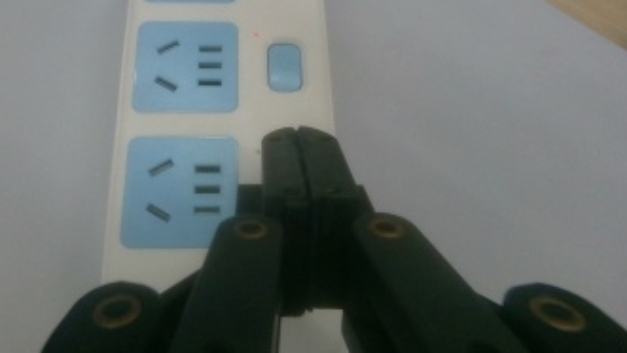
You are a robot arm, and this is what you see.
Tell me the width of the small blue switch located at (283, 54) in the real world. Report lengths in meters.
Around 0.011 m

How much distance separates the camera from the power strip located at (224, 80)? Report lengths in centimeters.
Around 13.9 cm

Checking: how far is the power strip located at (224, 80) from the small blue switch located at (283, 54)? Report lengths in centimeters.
Around 2.3 cm

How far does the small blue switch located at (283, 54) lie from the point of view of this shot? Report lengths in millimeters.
Around 144 mm

